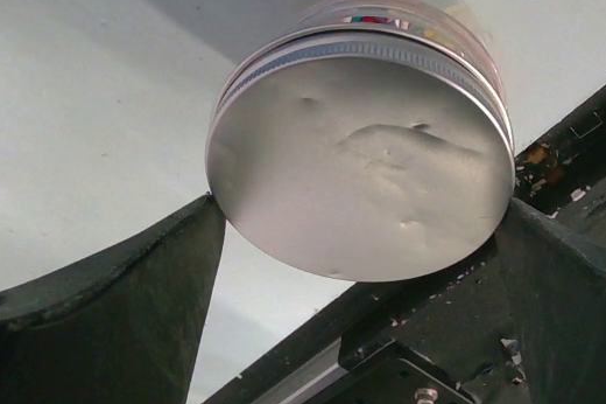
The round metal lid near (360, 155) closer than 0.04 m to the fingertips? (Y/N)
Y
